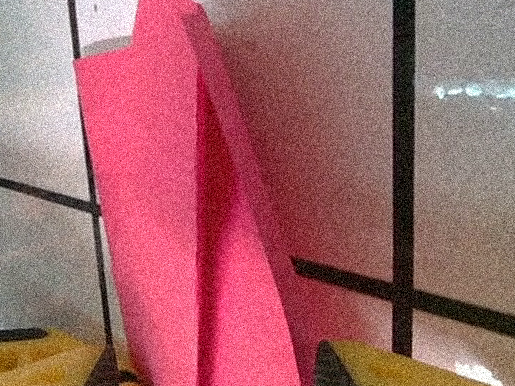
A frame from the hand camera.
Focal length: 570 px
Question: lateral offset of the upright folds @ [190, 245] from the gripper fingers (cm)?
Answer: left by 0.5 centimetres

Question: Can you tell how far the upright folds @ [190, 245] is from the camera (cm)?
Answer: 13.1 centimetres

